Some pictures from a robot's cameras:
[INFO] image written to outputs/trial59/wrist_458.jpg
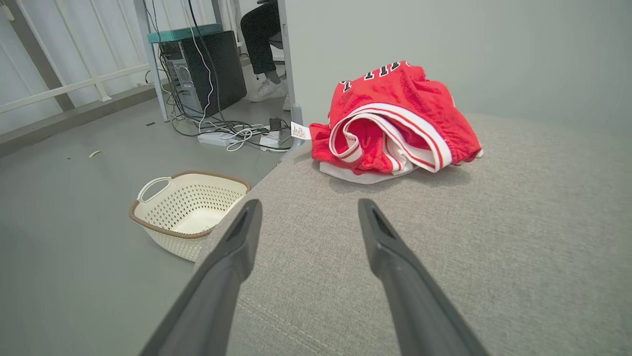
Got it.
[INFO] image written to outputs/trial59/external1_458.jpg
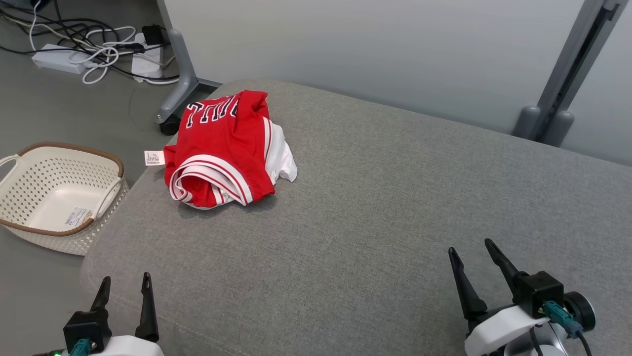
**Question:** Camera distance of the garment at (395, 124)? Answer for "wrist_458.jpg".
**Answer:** approx. 0.263 m

